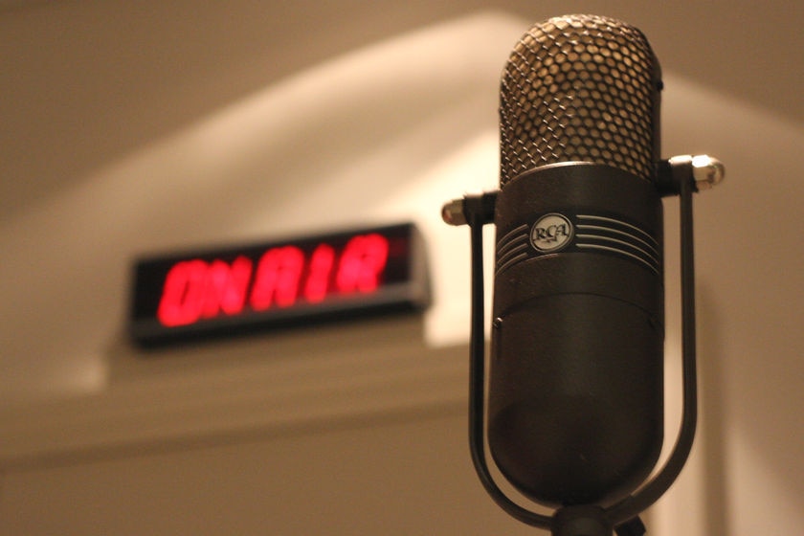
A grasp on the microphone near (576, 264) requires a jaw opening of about 79 mm.
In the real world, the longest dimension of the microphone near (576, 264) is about 232 mm.
